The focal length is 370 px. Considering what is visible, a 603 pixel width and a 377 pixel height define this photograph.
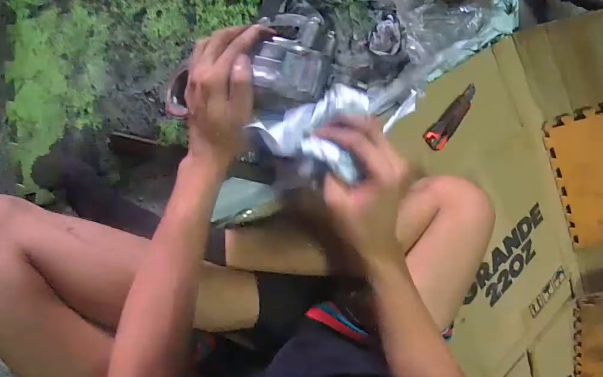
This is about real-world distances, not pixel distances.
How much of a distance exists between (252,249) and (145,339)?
0.661 ft

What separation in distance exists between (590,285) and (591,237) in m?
0.179

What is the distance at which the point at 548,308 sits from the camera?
77.9cm

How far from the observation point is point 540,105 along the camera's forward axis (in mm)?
701

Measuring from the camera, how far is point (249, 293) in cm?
43.9

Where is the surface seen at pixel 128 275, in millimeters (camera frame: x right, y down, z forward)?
(-176, 81, 331)

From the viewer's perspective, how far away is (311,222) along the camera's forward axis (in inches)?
20.49

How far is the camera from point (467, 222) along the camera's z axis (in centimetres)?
48.5

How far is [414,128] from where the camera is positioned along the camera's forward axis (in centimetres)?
60.2

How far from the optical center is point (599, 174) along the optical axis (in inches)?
27.66

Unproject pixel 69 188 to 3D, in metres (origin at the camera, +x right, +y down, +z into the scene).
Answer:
(-0.323, -0.004, 0.434)

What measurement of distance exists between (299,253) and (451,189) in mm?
236

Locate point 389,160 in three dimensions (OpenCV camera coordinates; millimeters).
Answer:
(78, -25, 324)

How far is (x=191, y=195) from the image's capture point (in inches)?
13.94

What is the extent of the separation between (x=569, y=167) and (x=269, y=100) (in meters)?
0.787

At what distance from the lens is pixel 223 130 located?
358mm
